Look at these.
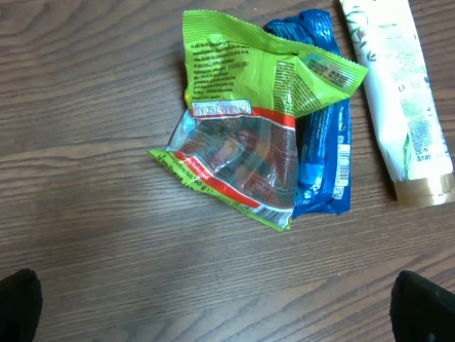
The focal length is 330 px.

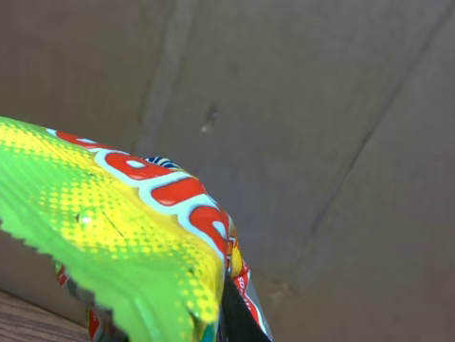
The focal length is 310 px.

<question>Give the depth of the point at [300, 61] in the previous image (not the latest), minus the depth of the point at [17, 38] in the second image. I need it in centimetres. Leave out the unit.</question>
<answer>5.5</answer>
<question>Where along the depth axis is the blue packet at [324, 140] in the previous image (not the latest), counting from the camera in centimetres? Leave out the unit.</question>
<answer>28.2</answer>
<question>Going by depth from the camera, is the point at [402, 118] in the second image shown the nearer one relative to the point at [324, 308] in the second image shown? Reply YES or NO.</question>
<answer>YES</answer>
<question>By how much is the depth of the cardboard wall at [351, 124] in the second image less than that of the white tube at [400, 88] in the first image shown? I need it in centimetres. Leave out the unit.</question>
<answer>10.6</answer>
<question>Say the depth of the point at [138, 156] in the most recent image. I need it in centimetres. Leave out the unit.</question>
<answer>22.0</answer>
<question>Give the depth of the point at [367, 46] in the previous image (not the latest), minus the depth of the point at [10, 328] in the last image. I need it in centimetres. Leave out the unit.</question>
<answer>6.3</answer>
